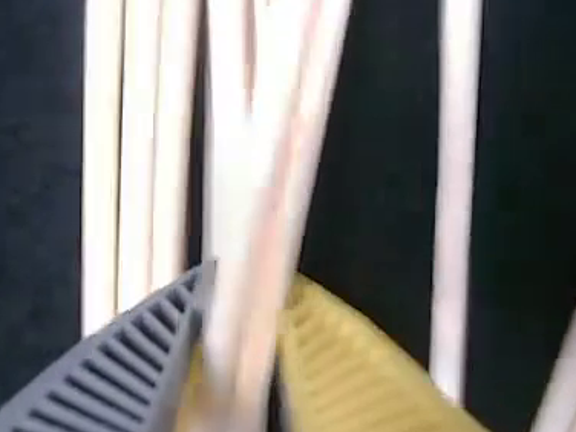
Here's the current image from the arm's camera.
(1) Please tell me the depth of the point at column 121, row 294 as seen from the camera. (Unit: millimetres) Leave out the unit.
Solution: 124
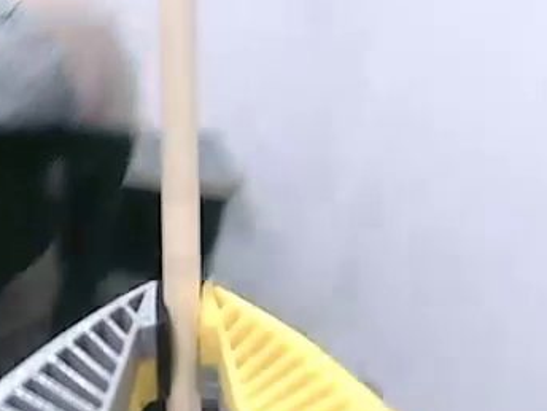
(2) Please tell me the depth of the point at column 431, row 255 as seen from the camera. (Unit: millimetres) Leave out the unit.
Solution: 1288
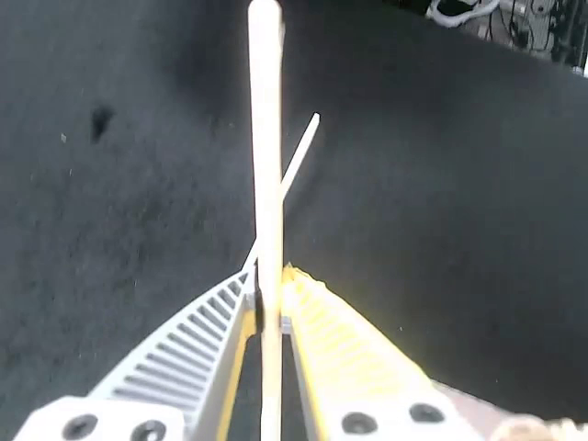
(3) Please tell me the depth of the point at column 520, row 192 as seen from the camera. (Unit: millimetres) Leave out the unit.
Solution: 360
